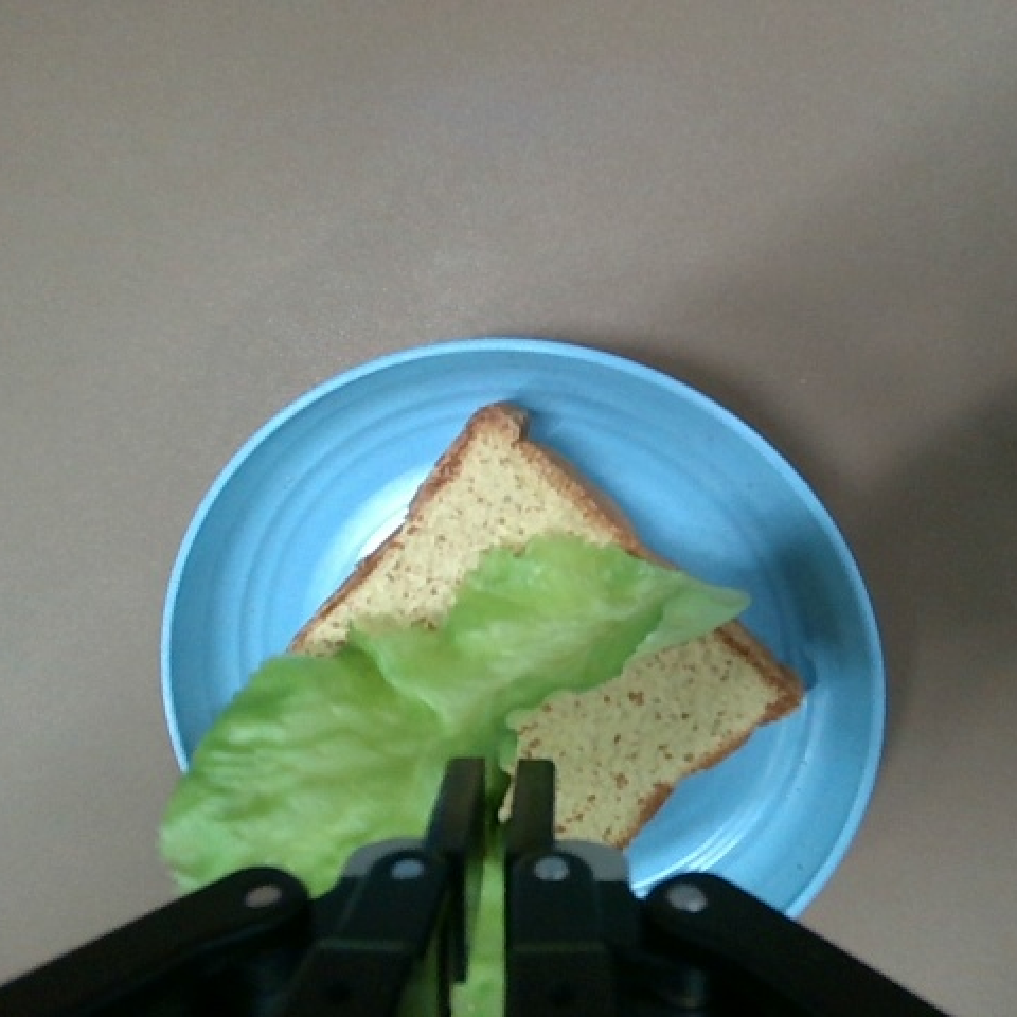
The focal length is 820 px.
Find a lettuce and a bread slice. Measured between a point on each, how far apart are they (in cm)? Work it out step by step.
Lettuce: at (325, 757), depth ≈ 16.5 cm
Bread slice: at (626, 740), depth ≈ 22.8 cm
Difference across the image ≈ 6.7 cm
Depth difference = 22.8 - 16.5 = 6.3 cm
Total distance = sqrt(difference across the image^2 + depth difference^2) = sqrt(6.7^2 + 6.3^2) = 9.2 cm
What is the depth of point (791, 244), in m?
0.214
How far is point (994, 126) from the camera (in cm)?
20.1
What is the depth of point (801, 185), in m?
0.210
